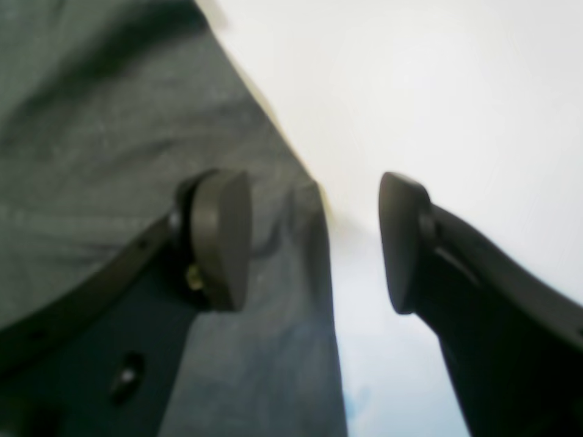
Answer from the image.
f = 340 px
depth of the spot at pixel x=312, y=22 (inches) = 6
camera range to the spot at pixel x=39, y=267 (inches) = 6
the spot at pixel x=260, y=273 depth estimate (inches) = 6
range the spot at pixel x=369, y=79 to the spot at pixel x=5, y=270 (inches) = 7
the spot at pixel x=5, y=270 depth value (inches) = 6
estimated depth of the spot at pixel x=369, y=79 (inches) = 6
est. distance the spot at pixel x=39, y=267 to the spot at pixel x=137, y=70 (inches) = 4
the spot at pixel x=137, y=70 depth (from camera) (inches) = 6
